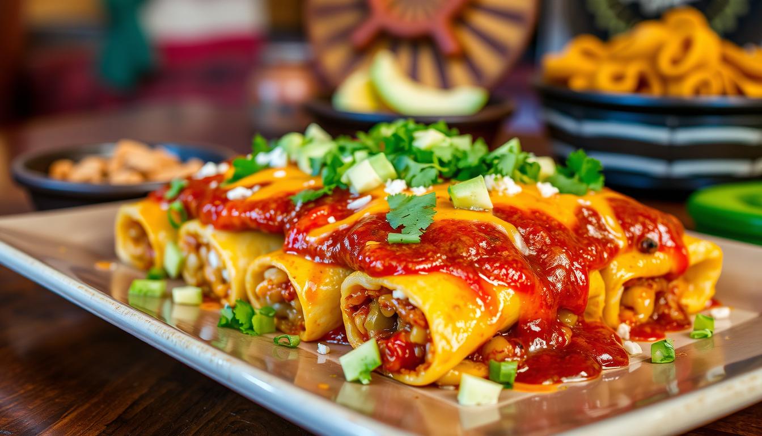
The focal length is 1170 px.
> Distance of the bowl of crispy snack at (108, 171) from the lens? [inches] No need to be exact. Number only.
30
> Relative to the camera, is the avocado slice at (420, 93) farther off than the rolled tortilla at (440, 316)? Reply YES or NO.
YES.
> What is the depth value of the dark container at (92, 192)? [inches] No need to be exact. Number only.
27
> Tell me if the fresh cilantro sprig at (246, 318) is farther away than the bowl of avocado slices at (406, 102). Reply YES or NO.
NO.
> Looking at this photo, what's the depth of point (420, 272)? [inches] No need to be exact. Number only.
20
